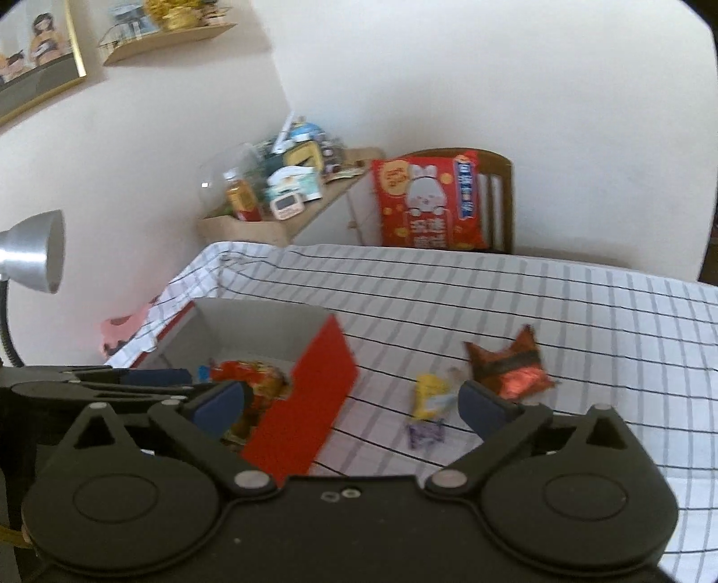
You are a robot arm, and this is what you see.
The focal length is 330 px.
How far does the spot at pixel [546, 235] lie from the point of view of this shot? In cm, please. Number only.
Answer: 101.5
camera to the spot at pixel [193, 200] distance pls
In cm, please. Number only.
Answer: 87.3
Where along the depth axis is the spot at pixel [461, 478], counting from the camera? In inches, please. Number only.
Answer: 2.2
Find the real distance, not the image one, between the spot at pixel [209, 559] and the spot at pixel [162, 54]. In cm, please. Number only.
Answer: 113.0
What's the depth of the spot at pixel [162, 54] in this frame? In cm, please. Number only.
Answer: 65.3
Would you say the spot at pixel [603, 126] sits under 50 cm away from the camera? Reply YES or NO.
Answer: NO.
